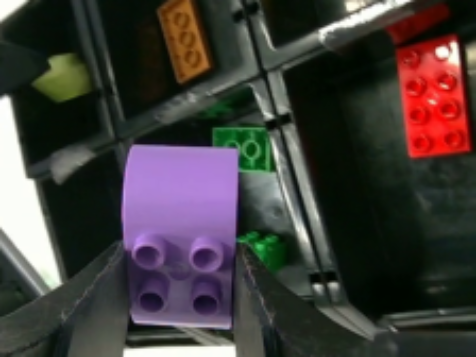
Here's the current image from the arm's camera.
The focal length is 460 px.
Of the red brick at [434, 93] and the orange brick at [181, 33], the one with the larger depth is the orange brick.
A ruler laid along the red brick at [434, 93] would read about 6.5 centimetres.
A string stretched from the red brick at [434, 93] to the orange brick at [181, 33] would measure 18.9 centimetres.
